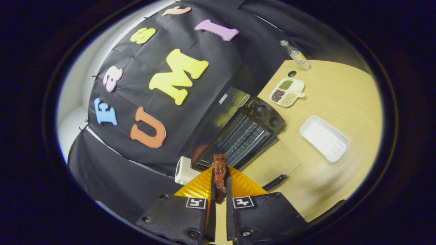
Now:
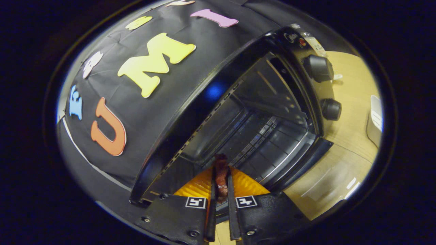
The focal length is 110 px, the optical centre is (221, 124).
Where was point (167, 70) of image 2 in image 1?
[191, 84]
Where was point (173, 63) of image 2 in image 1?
[194, 78]
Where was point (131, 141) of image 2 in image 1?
[170, 135]
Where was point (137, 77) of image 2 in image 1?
[168, 90]
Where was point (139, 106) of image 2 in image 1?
[174, 111]
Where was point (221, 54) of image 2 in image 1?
[230, 68]
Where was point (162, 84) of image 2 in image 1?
[189, 94]
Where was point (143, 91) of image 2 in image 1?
[176, 100]
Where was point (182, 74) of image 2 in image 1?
[202, 86]
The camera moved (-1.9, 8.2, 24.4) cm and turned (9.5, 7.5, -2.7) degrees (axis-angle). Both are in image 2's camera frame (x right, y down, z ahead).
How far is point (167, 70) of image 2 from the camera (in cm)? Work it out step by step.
In image 1: (191, 84)
Lens distortion: too large to triangulate
Estimated depth ≈ 37.6 cm
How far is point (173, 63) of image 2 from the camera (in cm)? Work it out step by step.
In image 1: (194, 78)
Lens distortion: too large to triangulate
Estimated depth ≈ 37.5 cm
